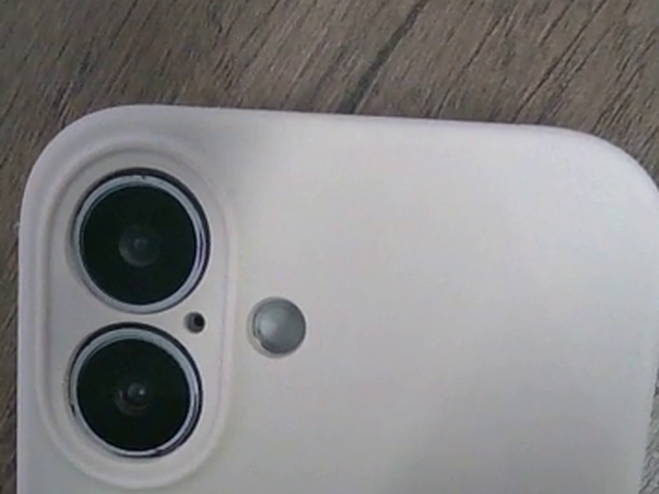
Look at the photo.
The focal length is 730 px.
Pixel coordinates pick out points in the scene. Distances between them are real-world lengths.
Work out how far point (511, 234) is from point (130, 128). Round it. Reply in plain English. 4 centimetres
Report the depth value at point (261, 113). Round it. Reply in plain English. I'd say 8 centimetres.
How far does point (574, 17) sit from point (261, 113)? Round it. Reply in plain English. Just about 4 centimetres.
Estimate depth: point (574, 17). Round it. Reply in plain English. I'd estimate 9 centimetres.
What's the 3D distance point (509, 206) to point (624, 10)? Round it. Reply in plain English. Best guess: 3 centimetres.
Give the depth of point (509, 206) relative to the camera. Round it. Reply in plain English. About 8 centimetres from the camera.
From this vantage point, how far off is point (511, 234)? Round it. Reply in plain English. The camera is 8 centimetres from point (511, 234).
